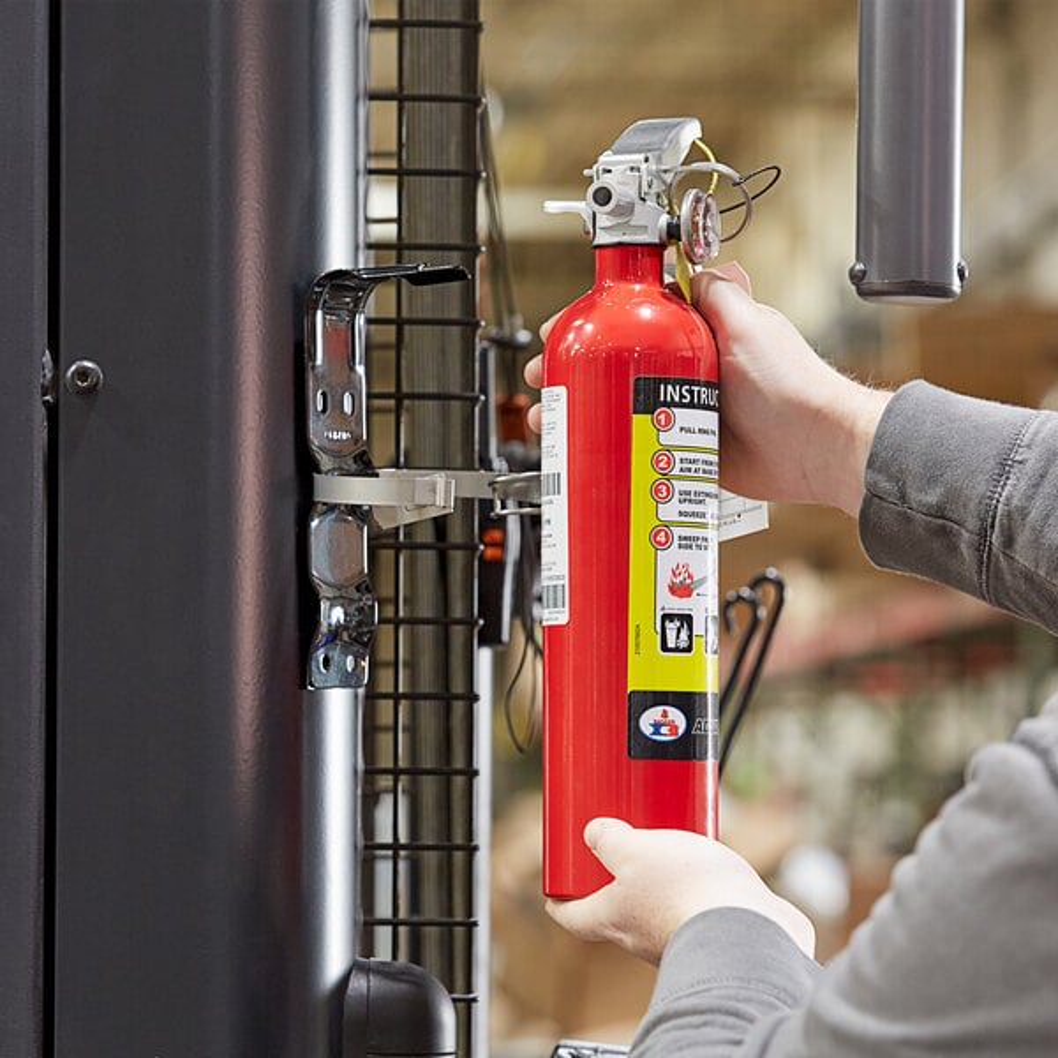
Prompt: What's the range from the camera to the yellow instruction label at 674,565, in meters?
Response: 1.313 meters

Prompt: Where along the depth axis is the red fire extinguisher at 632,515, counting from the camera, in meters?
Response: 1.308 meters

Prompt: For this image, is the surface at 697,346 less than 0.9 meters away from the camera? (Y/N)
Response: N

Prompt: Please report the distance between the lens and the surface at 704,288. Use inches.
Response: 55.0 inches

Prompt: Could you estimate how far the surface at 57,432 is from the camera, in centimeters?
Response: 133.2 centimeters

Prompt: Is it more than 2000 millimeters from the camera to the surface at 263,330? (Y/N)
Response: N

